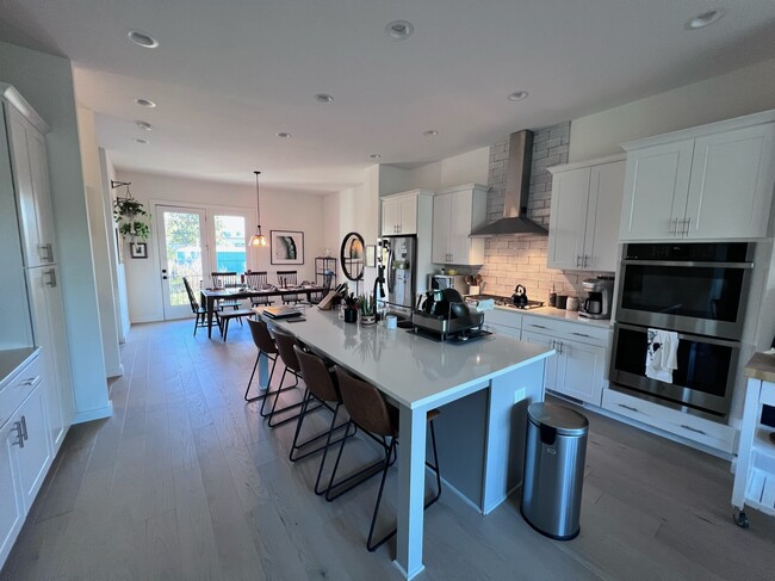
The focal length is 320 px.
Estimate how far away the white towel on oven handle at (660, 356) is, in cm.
237.1
